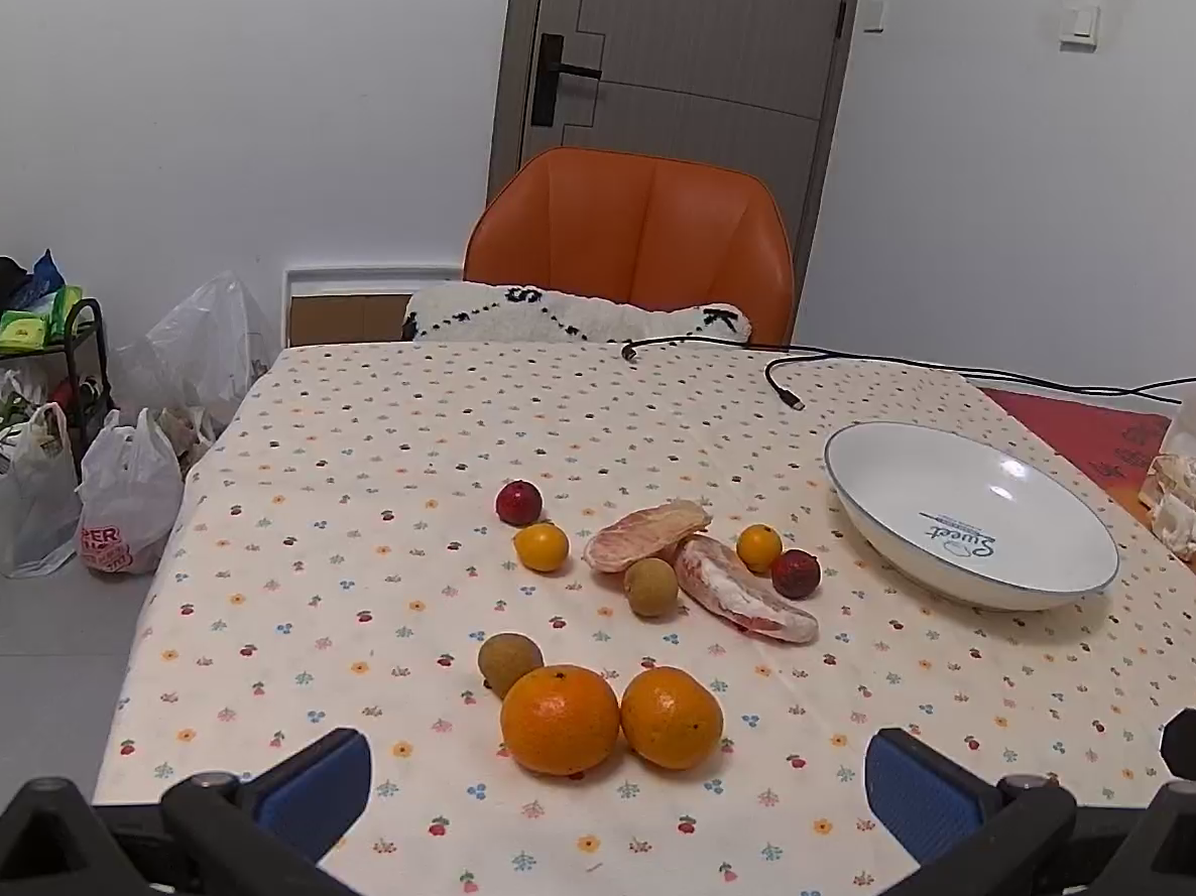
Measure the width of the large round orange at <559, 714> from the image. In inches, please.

Probably around 1.7 inches.

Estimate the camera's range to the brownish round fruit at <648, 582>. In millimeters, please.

The depth is 357 millimeters.

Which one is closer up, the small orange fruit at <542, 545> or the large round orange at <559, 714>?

It looks like the large round orange is nearer.

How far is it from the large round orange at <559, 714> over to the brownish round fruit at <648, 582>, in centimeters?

It's about 10.8 centimeters.

